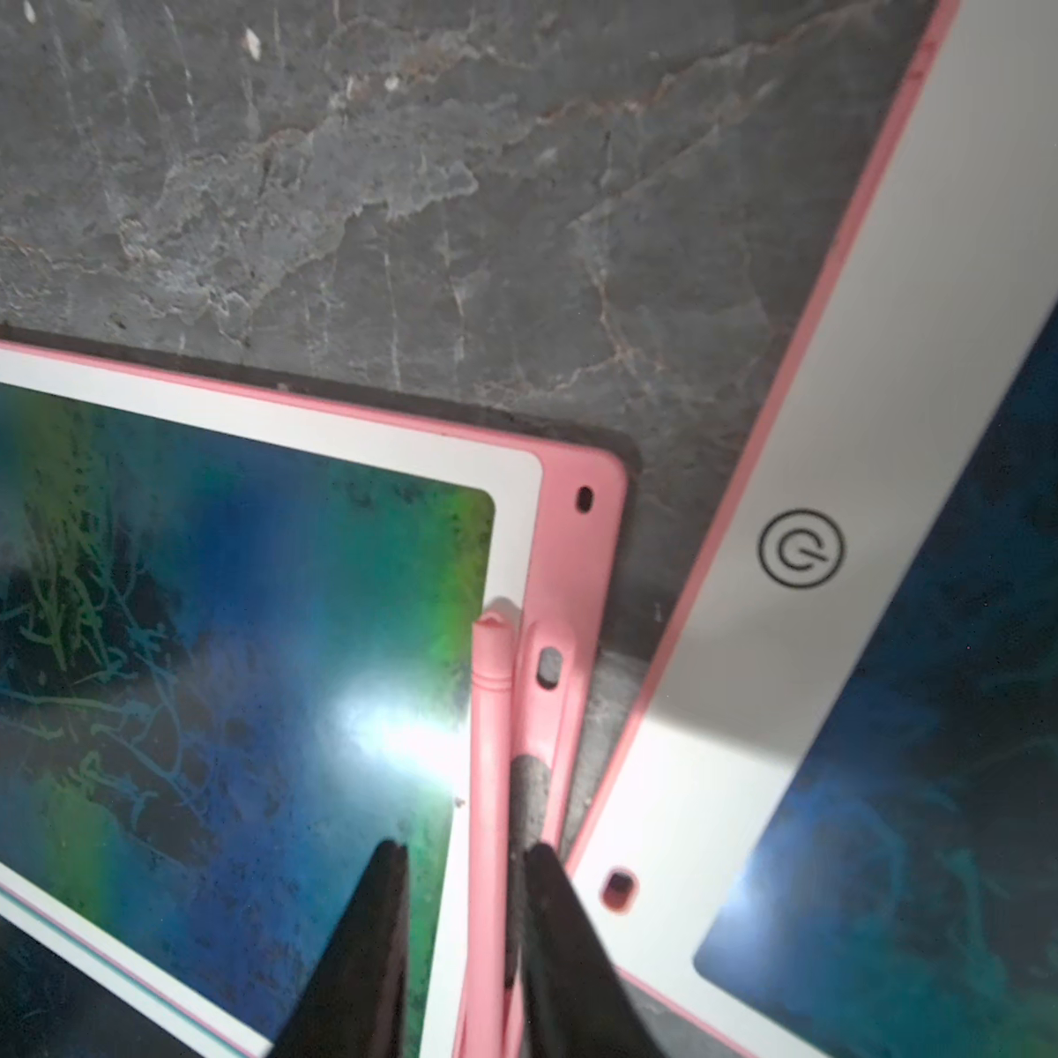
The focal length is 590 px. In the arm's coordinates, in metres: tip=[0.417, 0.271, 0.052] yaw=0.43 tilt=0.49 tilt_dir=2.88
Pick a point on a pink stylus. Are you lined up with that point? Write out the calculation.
Pink stylus: at (493, 629)
Where the gripper would land: (545, 756)
Error right in the image: about -0.009 m
Error up in the image: about 0.027 m
Image right, in the arm's axes = (cos(yaw), sin(yaw)) = (cos(0.43), sin(0.43)) = (0.909, 0.417)
Image up, in the arm's axes = (-sin(yaw), cos(yaw)) = (-0.417, 0.909)
Move = error right * image right + error up * image up = -0.009 * (0.909, 0.417) + 0.027 * (-0.417, 0.909) = (-0.019, 0.021) m
New position = tip + move = (0.417, 0.271) + (-0.019, 0.021) = (0.398, 0.292) m
Distance to move = sqrt((-0.019)^2 + 0.021^2) = 0.028 m
Lined up (within 0.02 m)? 0.028 >= 0.02, so no
